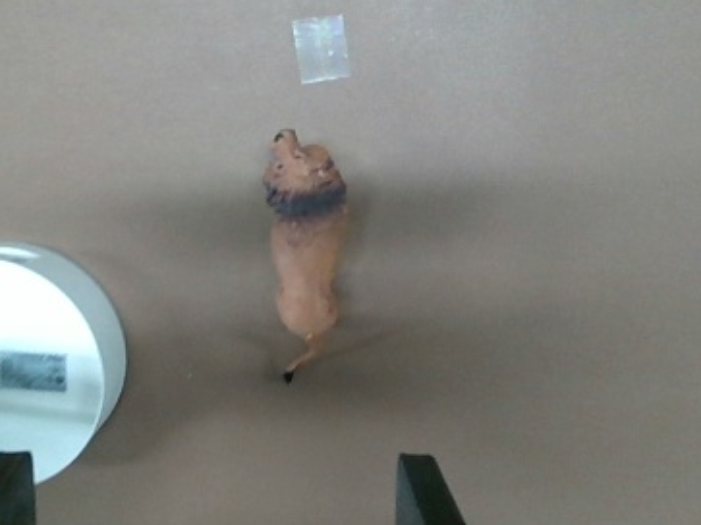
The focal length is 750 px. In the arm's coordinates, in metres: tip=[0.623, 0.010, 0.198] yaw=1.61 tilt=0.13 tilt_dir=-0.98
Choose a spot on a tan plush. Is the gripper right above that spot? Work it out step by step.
Tan plush: at (306, 190)
Spot straight below the gripper: (281, 284)
Error right in the image ≈ 0.013 m
Error up in the image ≈ 0.046 m
Image right, in the arm's axes = (cos(yaw), sin(yaw)) = (cos(1.61), sin(1.61)) = (-0.039, 0.999)
Image up, in the arm's axes = (-sin(yaw), cos(yaw)) = (-0.999, -0.039)
Move = error right × image right + error up × image up = 0.013 × (-0.039, 0.999) + 0.046 × (-0.999, -0.039) = (-0.046, 0.011) m
New position = tip + move = (0.623, 0.010) + (-0.046, 0.011) = (0.577, 0.021) m
Distance to move = √((-0.046)² + 0.011²) = 0.047 m
Lined up (within 0.02 m)? 0.047 ≥ 0.02, so no
